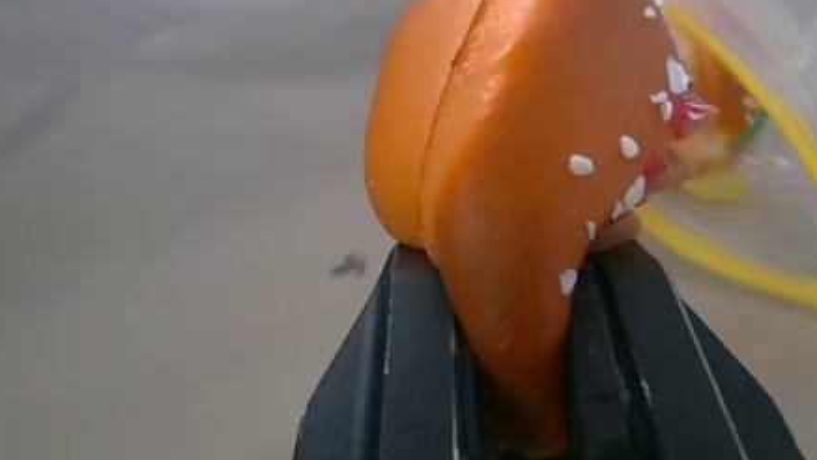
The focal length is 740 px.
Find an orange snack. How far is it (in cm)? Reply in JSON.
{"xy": [533, 103], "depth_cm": 7.0}
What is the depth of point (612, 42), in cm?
7.8
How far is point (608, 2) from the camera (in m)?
0.080
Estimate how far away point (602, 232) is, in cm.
7.6
